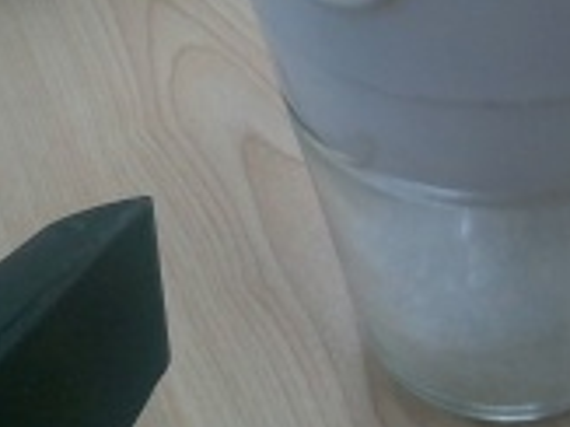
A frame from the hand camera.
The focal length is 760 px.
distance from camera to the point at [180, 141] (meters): 0.167
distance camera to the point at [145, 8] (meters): 0.197
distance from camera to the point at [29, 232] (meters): 0.162
